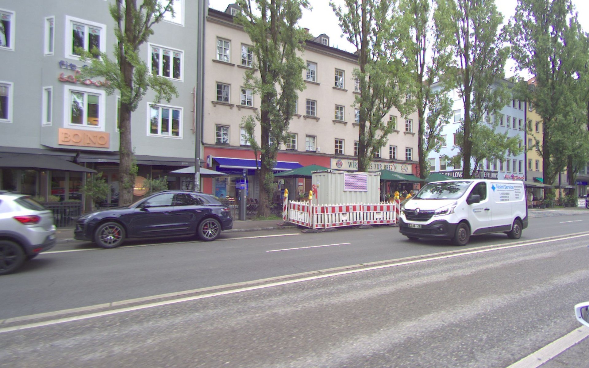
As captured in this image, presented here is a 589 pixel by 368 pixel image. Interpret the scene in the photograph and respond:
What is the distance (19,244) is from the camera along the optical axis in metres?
5.75

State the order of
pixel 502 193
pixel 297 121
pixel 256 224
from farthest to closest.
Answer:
pixel 297 121 > pixel 256 224 > pixel 502 193

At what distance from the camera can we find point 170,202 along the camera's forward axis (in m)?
9.48

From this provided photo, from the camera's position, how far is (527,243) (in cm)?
798

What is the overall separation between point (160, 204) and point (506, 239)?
1155 cm

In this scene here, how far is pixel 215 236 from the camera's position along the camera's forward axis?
10.2 m

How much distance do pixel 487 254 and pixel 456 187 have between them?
5.00m

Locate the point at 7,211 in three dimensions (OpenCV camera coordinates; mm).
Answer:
(-5541, 457, 5785)

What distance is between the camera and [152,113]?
1995 centimetres

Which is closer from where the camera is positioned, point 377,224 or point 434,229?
point 434,229

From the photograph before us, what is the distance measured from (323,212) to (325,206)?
30 cm

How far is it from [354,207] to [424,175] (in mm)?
12986

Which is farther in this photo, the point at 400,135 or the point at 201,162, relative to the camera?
the point at 400,135

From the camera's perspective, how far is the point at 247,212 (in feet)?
59.8

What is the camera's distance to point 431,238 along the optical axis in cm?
949

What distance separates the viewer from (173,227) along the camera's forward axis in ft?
30.9

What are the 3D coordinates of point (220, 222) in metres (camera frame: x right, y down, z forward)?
(-2.60, 1.20, 10.27)

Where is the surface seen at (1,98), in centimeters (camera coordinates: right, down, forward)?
(-1916, -547, 1958)

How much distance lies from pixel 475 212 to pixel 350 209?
535 cm

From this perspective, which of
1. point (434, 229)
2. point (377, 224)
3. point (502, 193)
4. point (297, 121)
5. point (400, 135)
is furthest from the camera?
point (400, 135)

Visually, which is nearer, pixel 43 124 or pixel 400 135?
pixel 43 124

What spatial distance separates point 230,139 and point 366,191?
39.5 feet

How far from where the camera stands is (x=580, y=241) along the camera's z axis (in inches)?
335
